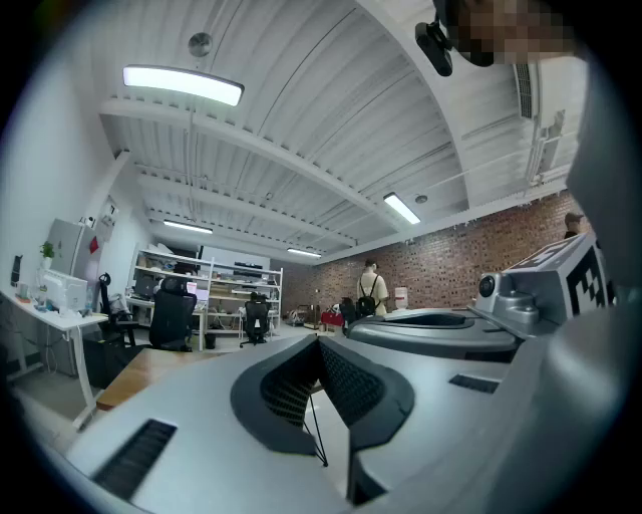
Taking depth into account, what's the distance between the spot at pixel (422,303) and the spot at pixel (407,229)? No need to be exact. Reply in plain English.
roughly 175 centimetres
Taking depth into account, what's the distance between the spot at pixel (339,222) and the spot at pixel (227,328)? No need to be exact. Reply in plain English.
roughly 392 centimetres
Taking depth into account, what's the distance between the spot at pixel (320,285) and the spot at pixel (288,315)? No need to be exact. Reply in plain English.
roughly 209 centimetres
Which is closest to the camera between the spot at pixel (407,229) and the spot at pixel (288,315)? Reply in plain English.
The spot at pixel (407,229) is nearer the lens.
